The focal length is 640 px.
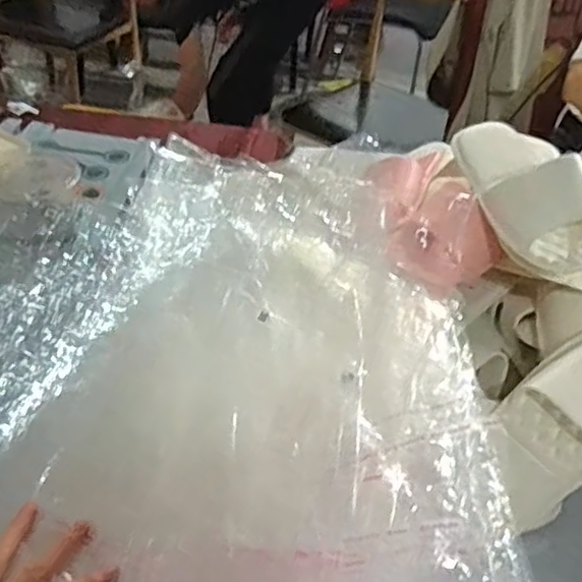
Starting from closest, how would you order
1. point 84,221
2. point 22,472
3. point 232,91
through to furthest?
point 22,472 → point 84,221 → point 232,91

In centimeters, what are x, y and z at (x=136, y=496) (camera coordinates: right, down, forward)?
(-12.6, 16.8, 50.7)

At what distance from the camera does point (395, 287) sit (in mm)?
659

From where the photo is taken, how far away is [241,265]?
1.978 feet

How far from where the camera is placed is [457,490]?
475 millimetres

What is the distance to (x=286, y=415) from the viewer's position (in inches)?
20.76

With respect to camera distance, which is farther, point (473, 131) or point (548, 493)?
point (473, 131)

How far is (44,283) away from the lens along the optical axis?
0.57 meters

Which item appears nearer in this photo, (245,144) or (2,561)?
(2,561)

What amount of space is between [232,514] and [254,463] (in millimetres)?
44

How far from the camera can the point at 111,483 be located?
1.698 feet

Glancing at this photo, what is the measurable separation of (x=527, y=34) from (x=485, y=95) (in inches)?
5.40

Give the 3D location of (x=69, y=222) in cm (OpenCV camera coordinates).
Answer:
(-20.7, -6.3, 59.3)

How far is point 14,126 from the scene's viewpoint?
94.3 centimetres

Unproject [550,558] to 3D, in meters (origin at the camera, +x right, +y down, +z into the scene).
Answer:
(0.230, 0.237, 0.559)

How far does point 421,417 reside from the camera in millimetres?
514

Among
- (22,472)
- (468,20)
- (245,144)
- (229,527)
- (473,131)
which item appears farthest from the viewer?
(468,20)

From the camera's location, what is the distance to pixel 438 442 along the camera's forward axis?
0.50 meters

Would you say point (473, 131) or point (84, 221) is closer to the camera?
point (84, 221)

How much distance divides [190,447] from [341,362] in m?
0.15

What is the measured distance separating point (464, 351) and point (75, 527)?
381mm

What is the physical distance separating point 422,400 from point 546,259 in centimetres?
21.4

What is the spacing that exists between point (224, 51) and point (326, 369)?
1.44 metres
